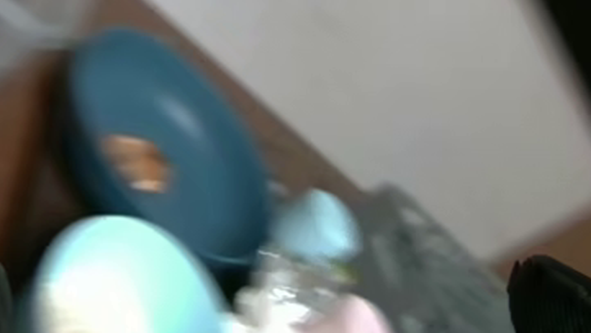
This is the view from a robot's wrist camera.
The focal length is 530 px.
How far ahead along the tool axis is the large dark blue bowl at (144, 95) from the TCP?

Approx. 33.0 centimetres.

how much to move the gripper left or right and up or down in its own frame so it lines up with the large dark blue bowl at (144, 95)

9.9 centimetres to the left and 12.4 centimetres down.

